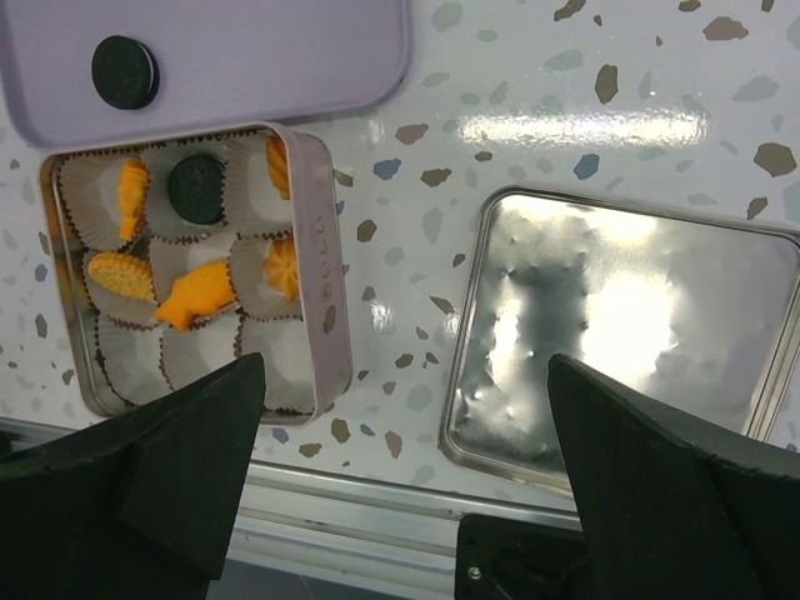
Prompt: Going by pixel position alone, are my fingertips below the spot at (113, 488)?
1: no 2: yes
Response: 1

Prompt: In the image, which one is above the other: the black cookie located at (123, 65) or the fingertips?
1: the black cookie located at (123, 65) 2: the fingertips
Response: 1

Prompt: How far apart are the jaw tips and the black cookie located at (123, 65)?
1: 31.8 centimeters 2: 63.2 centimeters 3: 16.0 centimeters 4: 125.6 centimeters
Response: 1

